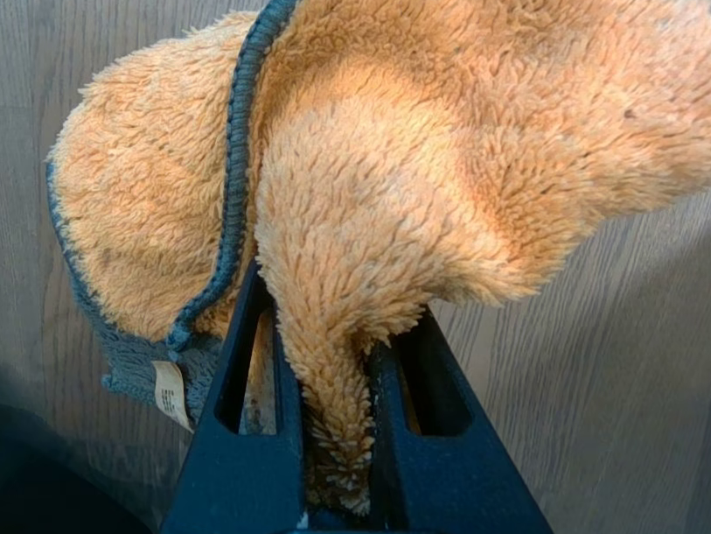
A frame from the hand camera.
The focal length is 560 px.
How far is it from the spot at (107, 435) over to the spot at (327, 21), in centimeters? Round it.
51 cm
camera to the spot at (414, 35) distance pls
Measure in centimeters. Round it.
10 cm
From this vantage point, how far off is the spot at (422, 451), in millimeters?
81 mm
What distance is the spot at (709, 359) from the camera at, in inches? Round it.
21 in
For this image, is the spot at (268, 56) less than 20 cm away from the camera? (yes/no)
yes
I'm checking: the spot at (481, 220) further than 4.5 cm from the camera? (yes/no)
yes
